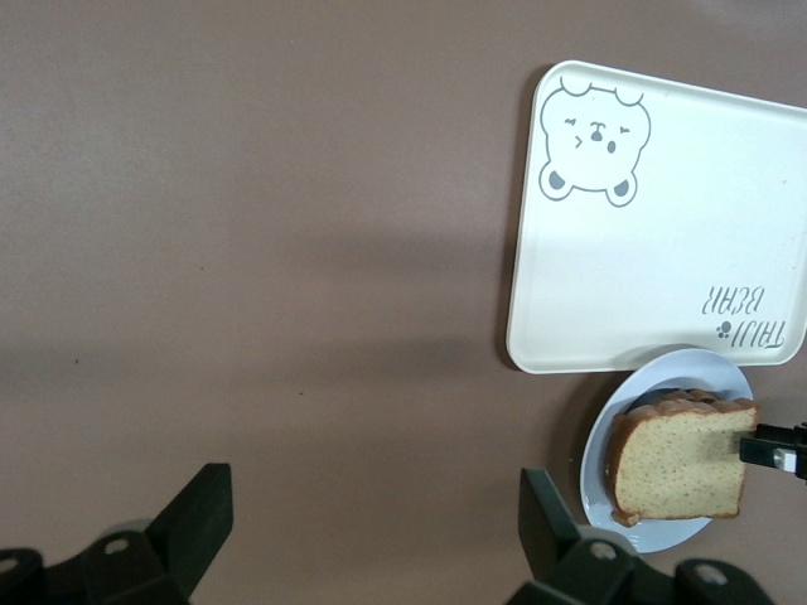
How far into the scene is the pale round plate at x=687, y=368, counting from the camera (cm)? 48.1 cm
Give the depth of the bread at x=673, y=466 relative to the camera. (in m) 0.445 m
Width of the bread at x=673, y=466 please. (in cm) 12.6 cm
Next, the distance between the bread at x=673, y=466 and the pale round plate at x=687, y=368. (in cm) 9.9 cm
